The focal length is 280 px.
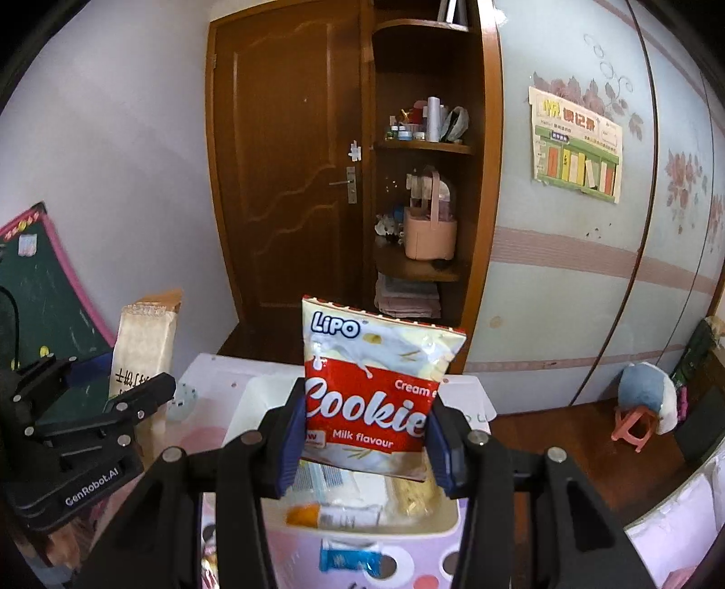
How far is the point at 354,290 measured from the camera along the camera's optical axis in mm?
1603

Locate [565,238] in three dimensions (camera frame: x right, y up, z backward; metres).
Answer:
(0.658, 0.239, -0.705)

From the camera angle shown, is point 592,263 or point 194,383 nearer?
point 194,383

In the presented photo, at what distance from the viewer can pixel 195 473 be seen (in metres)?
0.060

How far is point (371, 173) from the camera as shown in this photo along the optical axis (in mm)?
1226

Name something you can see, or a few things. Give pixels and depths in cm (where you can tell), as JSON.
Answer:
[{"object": "cracker pack", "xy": [142, 344], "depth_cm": 13.8}, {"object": "pink stool", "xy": [633, 424]}, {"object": "white bin", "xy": [254, 398], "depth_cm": 43.0}]

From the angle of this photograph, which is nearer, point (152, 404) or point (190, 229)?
point (152, 404)

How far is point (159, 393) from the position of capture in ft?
0.404

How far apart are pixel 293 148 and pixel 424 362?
143.0 centimetres

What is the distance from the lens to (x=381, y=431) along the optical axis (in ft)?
0.324

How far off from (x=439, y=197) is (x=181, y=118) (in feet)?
4.175

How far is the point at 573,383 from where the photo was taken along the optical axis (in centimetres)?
105.3

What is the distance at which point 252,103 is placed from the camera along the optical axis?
105.0 cm

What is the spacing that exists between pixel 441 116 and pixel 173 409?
43.71 inches

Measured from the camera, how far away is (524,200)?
667 millimetres

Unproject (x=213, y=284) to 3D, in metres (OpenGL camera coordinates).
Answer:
(-0.874, 0.159, -1.439)

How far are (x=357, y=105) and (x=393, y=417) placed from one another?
1.401 metres

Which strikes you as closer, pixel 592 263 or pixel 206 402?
pixel 206 402
